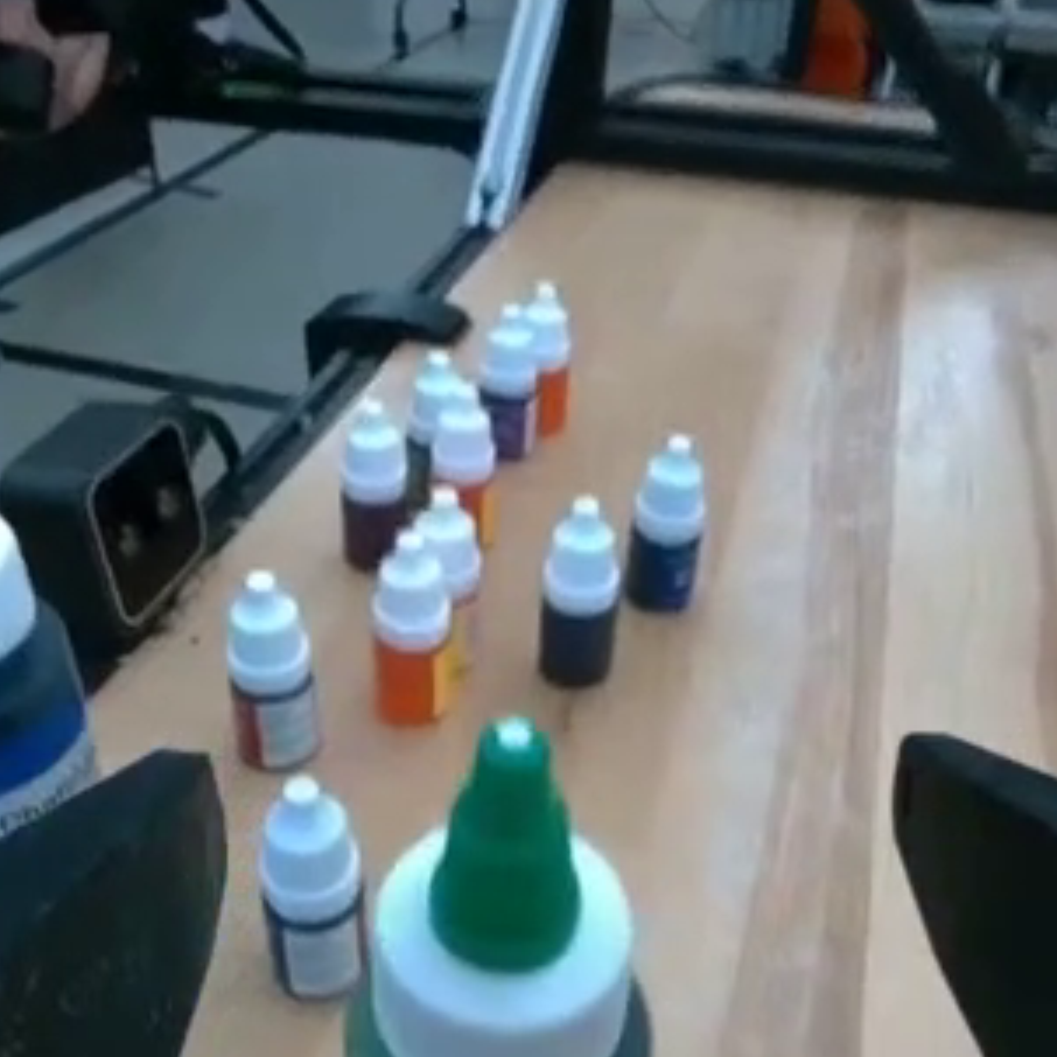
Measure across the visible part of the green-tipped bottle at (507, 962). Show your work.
Real span ≈ 2.5 cm
Edge pixels: (376, 962), (628, 962)
Span in pixels = 628 − 376 = 252 px
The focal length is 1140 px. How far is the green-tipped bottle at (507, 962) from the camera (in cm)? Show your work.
Depth = focal length × real span ÷ span in pixels = 1140 × 2.5 ÷ 252 = 11.3 cm
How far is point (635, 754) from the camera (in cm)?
26.6
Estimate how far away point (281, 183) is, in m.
3.039
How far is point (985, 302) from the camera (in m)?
0.475
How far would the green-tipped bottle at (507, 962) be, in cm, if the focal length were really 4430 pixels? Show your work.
Depth = focal length × real span ÷ span in pixels = 4430 × 2.5 ÷ 252 = 43.9 cm
